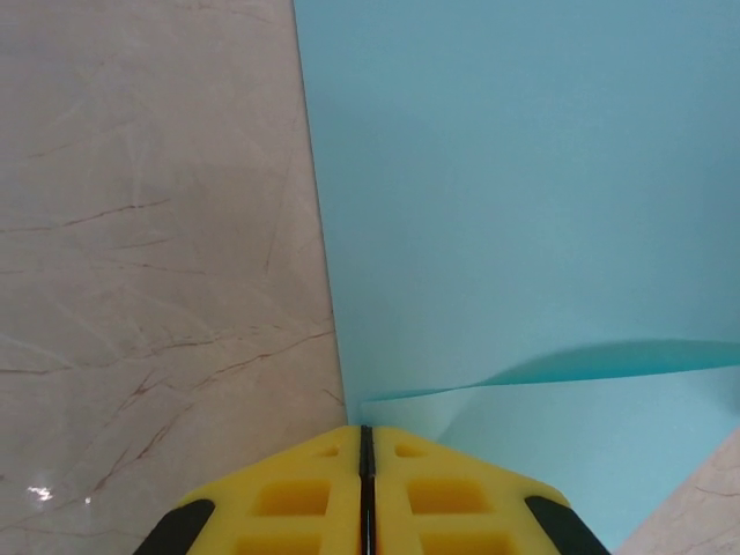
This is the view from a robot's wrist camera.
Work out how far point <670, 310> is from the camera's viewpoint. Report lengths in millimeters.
118
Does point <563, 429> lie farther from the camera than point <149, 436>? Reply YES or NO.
YES.
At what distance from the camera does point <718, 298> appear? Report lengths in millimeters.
124
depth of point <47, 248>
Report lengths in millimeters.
75
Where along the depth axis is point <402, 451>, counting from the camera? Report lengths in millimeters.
79
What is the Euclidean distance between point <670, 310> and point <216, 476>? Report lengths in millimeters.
117
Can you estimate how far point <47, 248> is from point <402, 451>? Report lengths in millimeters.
69
